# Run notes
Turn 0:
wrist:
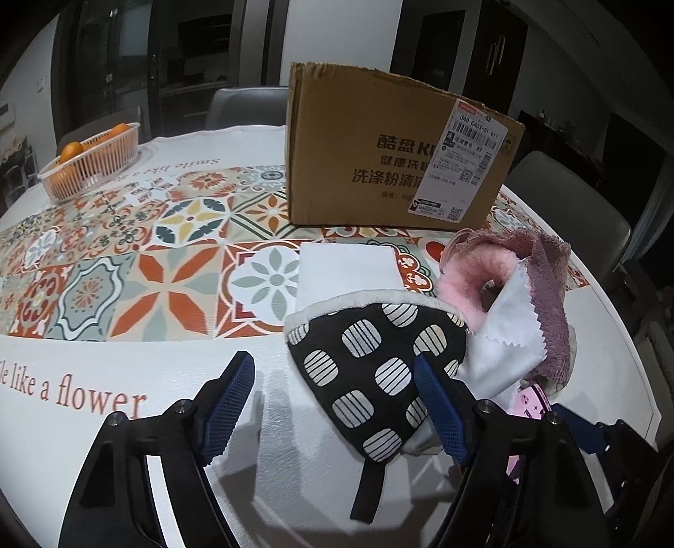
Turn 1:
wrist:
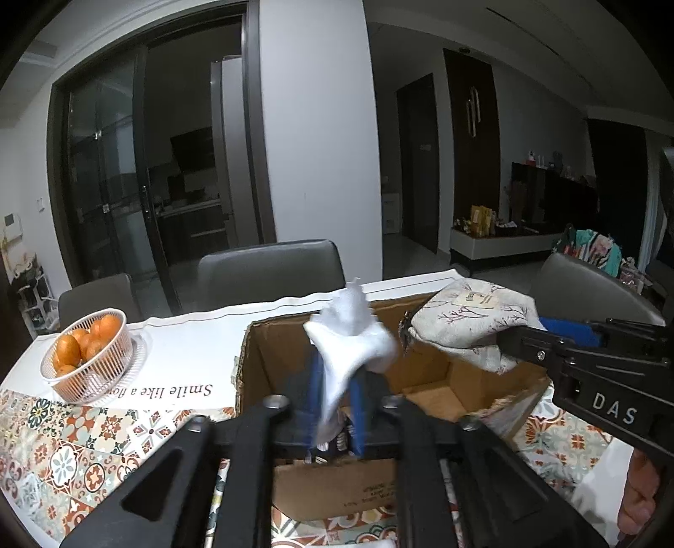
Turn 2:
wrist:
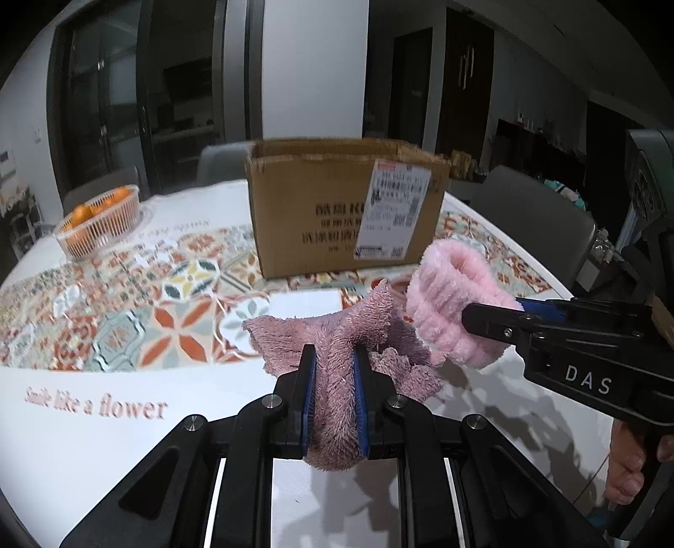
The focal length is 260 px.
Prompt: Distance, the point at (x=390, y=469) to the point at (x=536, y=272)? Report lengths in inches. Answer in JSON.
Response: {"value_in": 16.5}

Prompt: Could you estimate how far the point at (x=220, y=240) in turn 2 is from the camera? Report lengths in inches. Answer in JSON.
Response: {"value_in": 15.6}

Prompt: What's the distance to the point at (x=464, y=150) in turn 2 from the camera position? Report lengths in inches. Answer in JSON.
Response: {"value_in": 89.3}

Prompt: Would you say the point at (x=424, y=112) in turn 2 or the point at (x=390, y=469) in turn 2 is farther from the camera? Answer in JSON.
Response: {"value": "point at (x=424, y=112) in turn 2"}

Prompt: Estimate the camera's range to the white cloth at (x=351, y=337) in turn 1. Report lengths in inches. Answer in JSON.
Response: {"value_in": 4.2}

